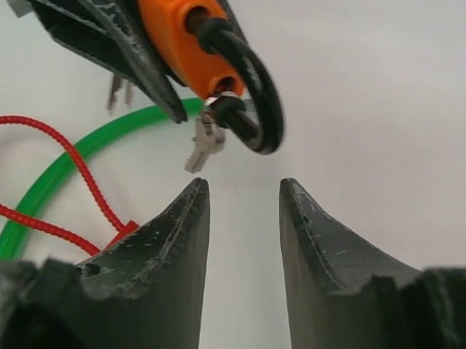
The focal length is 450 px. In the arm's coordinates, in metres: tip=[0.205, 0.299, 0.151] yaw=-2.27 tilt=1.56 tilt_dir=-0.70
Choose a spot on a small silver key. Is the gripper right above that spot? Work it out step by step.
Small silver key: at (209, 139)
Going straight down, the gripper lands at: (164, 317)
Offset right in the picture ~ -0.012 m, after correcting for the viewing angle (in raw pixels, the point is right of the landing spot)
Offset up in the picture ~ 0.017 m
Picture right, in the arm's axes = (cos(yaw), sin(yaw)) = (cos(-2.27), sin(-2.27)) = (-0.644, -0.765)
Picture up, in the arm's axes = (-sin(yaw), cos(yaw)) = (0.765, -0.644)
Move = offset right * picture right + offset up * picture up = -0.012 * (-0.644, -0.765) + 0.017 * (0.765, -0.644) = (0.021, -0.002) m
New position = tip + move = (0.205, 0.299) + (0.021, -0.002) = (0.226, 0.297) m
Length of the move = sqrt(0.021**2 + (-0.002)**2) = 0.021 m
Lined up (within 0.02 m)? 0.021 >= 0.02, so no
